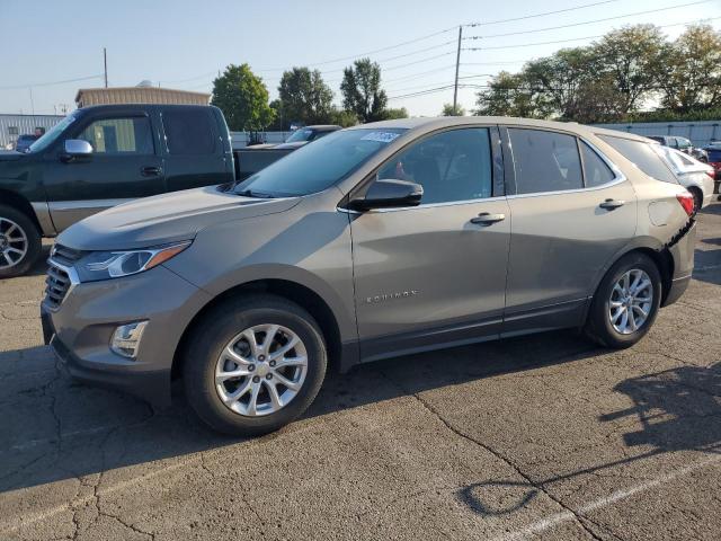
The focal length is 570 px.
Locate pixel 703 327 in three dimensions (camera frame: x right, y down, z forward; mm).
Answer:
(3184, 528, 5285)

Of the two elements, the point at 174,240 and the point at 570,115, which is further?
the point at 570,115

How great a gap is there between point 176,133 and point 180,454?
210 inches

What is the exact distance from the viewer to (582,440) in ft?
10.8

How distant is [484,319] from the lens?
3.94m

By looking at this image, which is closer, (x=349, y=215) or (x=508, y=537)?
(x=508, y=537)

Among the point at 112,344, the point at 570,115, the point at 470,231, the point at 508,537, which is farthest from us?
the point at 570,115

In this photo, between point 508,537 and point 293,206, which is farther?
point 293,206

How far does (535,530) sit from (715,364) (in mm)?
2762

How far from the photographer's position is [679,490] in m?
2.82

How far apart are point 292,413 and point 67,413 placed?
4.77ft

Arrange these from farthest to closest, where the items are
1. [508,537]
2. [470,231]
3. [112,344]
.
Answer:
[470,231], [112,344], [508,537]

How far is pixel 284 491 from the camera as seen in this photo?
9.17 ft

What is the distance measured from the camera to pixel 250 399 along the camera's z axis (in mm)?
3225

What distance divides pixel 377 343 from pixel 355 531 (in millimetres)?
1291

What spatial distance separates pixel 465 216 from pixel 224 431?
2002 mm

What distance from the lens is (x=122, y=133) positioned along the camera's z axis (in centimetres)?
721

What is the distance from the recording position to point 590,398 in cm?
383

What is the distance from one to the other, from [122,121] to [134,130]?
179 mm

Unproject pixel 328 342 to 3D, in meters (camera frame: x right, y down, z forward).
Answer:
(-0.20, 0.45, 3.55)

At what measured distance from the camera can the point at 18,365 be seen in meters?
4.24

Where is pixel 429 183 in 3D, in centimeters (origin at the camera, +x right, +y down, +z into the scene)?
(46, -58, 377)

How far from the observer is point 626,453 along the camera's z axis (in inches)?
124
